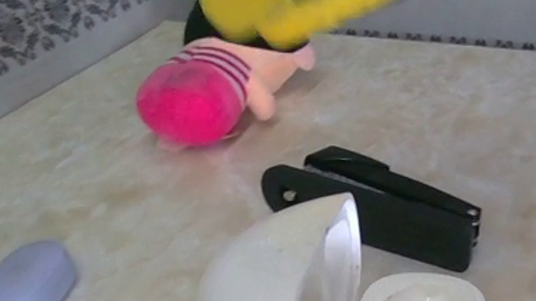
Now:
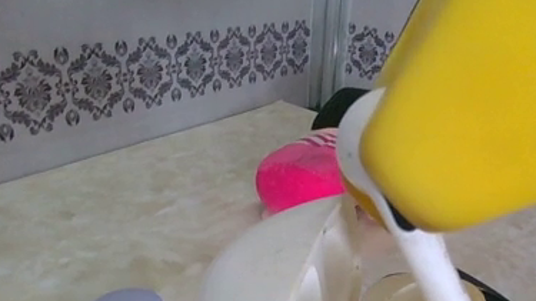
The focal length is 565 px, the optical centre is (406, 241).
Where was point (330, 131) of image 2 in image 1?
[198, 43]
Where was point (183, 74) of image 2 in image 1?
[47, 20]
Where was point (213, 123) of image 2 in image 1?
[100, 62]
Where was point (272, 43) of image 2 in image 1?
out of view
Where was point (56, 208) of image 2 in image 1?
out of view
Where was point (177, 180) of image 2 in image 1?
[72, 130]
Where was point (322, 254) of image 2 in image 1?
moved
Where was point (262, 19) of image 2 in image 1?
out of view
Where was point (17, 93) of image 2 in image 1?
out of view
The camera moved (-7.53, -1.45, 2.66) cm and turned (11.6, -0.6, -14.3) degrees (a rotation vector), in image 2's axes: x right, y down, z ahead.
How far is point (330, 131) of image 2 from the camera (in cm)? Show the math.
In image 1: (198, 43)
Lens distortion: small
Without the rotation = (198, 43) rotated by (-11.6, 0.6, 14.3) degrees = (254, 123)
Shift in x = 254 - 330 = -76 px
Pixels from centre = 254 - 406 = -152 px
Depth = (focal length · move right - pixels from centre · move ahead) / shift = (565 · (-7.53) - (-152) · 2.66) / (-76) = (-4254.45 - (-404.32)) / (-76) = -3850.13 / (-76) = 50.7 cm
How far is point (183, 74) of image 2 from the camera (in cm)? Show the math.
In image 1: (47, 20)
Lens distortion: too large to triangulate
Estimated depth ≈ 61.0 cm
